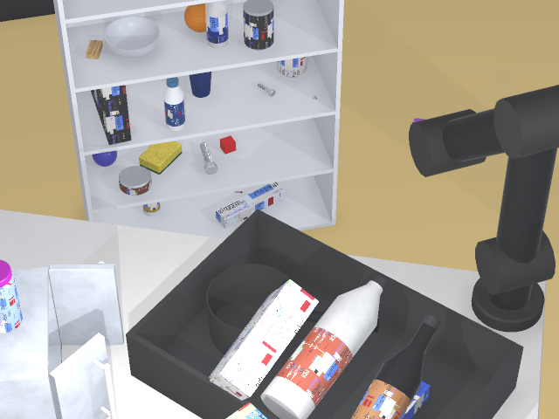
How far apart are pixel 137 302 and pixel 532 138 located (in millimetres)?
866

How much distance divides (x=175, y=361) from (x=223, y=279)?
0.250 m

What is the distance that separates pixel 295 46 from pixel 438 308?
3.395 feet

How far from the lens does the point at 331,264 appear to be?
2.611 m

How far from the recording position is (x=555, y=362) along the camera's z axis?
133.38 inches

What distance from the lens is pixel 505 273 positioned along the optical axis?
98.14 inches

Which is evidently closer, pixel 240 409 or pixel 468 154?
pixel 240 409

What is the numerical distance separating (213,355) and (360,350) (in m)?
0.280

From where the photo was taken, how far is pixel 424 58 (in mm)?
4259

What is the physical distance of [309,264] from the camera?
265.6 centimetres

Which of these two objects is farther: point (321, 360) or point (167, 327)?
point (167, 327)

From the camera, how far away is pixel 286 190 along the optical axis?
381.7cm

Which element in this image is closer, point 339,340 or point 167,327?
point 339,340

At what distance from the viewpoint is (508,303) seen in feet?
8.463

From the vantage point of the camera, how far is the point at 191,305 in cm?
258.9

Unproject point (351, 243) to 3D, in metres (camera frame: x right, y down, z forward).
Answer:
(0.198, 0.092, 3.686)

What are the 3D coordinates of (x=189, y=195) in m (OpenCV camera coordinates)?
(-0.237, -0.038, 3.521)
